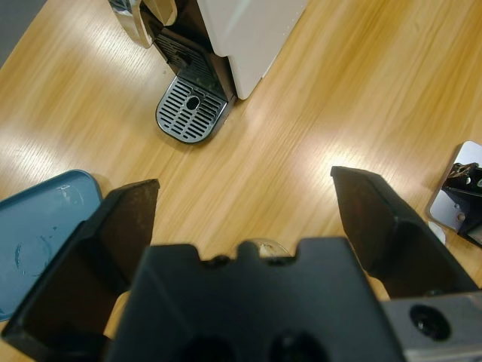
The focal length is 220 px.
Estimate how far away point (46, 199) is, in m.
0.327
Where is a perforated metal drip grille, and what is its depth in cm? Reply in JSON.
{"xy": [188, 115], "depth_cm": 29.2}
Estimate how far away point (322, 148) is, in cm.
29.4
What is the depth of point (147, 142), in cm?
32.1
